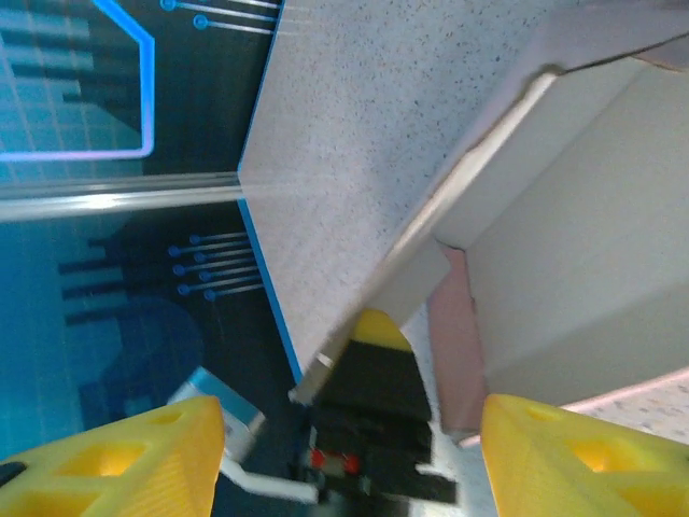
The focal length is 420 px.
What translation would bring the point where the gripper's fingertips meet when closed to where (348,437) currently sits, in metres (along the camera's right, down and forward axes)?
(0.000, 0.042, 0.091)

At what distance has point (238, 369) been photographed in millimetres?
675

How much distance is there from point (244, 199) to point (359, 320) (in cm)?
63.5

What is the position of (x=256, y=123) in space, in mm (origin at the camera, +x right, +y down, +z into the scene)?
(-137, -214, 646)

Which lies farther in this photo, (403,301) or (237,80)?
(237,80)

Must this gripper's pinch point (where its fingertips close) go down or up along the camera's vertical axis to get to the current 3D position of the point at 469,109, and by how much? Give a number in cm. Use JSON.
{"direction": "up", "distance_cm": 14.0}

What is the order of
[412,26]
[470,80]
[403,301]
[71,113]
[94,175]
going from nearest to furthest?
[403,301] → [470,80] → [412,26] → [71,113] → [94,175]

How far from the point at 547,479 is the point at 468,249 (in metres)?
0.231

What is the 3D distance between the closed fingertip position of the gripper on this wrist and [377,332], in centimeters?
13.6

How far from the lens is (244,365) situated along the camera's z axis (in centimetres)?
68.2

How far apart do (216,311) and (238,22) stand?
0.434 m

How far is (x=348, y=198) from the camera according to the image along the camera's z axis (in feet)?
1.461

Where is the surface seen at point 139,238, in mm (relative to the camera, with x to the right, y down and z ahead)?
(-352, -41, 714)

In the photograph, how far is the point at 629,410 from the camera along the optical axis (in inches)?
8.84

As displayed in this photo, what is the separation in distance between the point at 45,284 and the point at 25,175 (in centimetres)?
17.3

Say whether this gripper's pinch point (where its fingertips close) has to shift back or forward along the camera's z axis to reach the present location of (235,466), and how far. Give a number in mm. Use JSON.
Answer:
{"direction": "forward", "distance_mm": 91}

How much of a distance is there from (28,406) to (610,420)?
2.157 feet

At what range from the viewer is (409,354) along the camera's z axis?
0.226 meters

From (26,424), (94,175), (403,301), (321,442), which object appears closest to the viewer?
(321,442)

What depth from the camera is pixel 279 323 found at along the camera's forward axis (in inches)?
28.71

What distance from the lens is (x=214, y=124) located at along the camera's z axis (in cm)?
68.5

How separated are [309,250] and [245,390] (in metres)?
0.270

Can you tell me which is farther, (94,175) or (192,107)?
(94,175)

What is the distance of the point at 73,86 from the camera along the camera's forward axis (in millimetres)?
544

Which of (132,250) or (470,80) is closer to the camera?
(470,80)

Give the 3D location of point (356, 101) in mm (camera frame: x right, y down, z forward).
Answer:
(10, -155, 404)

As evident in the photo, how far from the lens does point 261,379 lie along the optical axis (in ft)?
2.238
